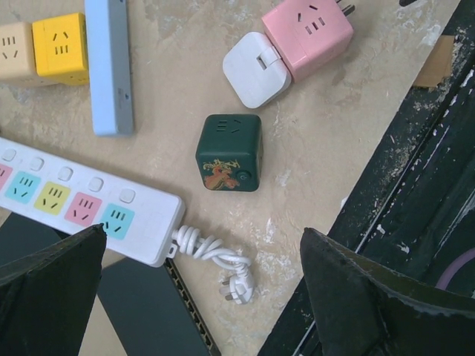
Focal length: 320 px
**If objects in the photo were listed from top to bottom, which of the dark green socket cube near <229, 152> or the white plug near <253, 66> would come earlier?**
the white plug

**If the photo is rotated 90 degrees clockwise, which ends up farther right: the white plug or the dark green socket cube near <229, 152>?**
the white plug

**If the gripper moved sideways into the white plug, which side of the gripper, right or left, would trail behind the contact, as the camera sees it?**
left

